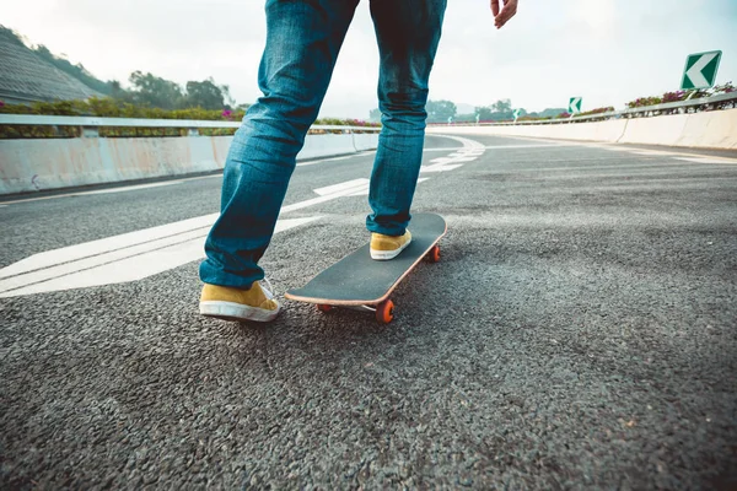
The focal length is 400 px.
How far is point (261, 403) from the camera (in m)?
0.89
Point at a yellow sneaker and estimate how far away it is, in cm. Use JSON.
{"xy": [238, 303], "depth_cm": 103.2}
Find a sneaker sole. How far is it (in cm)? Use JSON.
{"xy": [236, 312], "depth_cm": 102.8}
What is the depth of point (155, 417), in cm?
86.8
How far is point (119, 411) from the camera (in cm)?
88.2
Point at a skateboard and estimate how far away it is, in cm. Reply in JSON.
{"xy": [372, 274], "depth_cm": 121.7}
